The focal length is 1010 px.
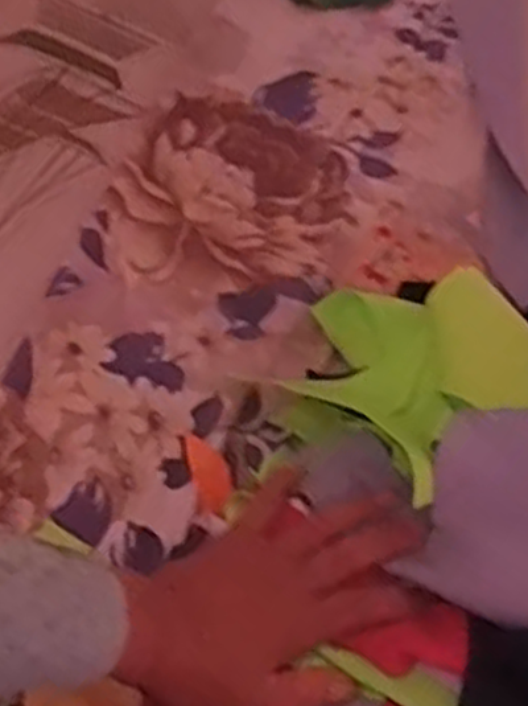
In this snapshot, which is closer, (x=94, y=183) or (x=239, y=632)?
(x=239, y=632)

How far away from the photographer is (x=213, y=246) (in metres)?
0.684

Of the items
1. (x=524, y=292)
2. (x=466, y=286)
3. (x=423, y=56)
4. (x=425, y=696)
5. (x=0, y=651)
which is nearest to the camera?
(x=0, y=651)

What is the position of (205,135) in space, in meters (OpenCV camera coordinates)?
(-0.042, -0.154, 0.718)

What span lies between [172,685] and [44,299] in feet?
0.902

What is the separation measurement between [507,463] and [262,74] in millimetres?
392

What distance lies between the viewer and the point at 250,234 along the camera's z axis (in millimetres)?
686

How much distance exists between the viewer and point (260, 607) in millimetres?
497

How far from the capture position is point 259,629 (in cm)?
49.0

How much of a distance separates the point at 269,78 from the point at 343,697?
0.456 metres

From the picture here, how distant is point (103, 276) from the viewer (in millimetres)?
662

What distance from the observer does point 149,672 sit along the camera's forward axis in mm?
473

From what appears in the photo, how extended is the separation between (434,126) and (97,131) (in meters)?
0.243

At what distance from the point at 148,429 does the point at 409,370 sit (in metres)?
0.162

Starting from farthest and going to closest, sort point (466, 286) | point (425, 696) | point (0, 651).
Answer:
point (466, 286)
point (425, 696)
point (0, 651)

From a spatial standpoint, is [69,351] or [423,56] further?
[423,56]

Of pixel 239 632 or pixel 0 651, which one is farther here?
pixel 239 632

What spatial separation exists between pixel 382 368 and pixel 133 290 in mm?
178

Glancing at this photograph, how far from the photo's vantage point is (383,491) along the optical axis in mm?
527

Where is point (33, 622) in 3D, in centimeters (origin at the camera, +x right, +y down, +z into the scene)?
(-9.5, 11.0, 41.3)

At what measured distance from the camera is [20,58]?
0.735 meters

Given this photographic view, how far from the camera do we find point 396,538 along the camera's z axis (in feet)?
1.689

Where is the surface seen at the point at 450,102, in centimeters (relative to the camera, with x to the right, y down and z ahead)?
(13.8, -18.5, 74.9)
